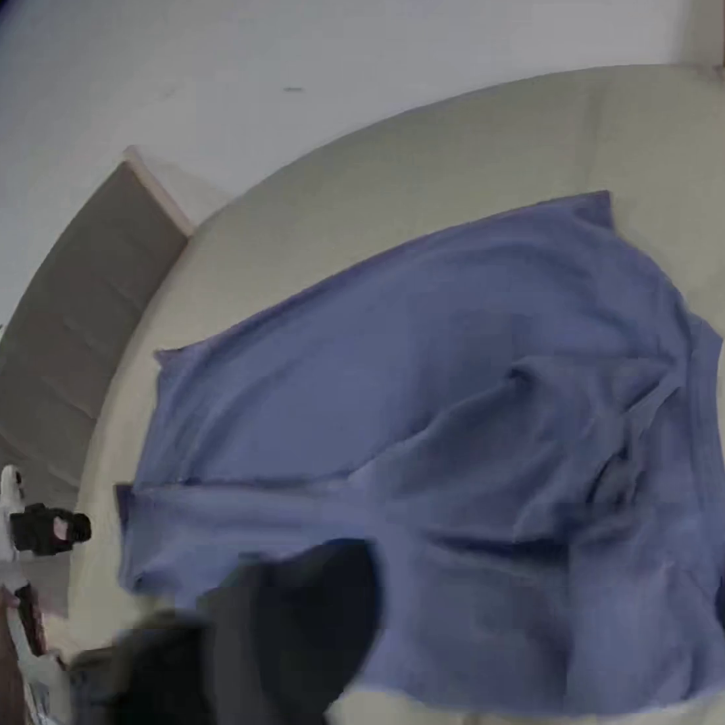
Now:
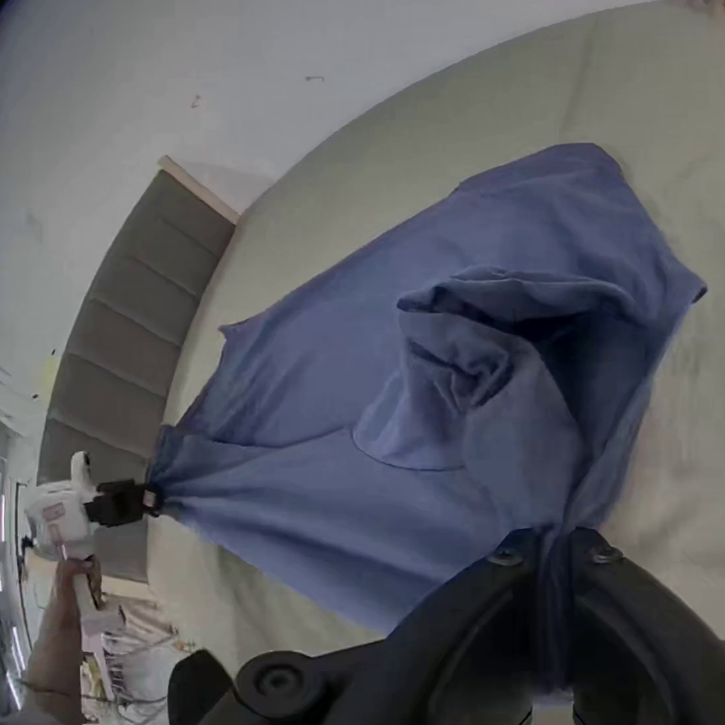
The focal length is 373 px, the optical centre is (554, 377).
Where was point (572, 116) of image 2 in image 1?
[584, 182]
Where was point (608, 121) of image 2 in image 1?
[626, 196]
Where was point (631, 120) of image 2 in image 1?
[654, 199]
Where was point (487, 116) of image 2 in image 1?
[482, 165]
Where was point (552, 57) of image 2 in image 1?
[559, 109]
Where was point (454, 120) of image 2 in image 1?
[443, 163]
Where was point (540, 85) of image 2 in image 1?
[545, 138]
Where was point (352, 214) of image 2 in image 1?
[314, 255]
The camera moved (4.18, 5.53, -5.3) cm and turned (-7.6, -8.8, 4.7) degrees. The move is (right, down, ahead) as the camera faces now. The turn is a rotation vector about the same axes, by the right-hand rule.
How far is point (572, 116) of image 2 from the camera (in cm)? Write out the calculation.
Same point in image 1: (584, 182)
Lens distortion: too large to triangulate
Depth: about 36.2 cm
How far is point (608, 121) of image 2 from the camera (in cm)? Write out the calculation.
Same point in image 1: (626, 196)
Lens distortion: too large to triangulate
Depth: about 33.7 cm
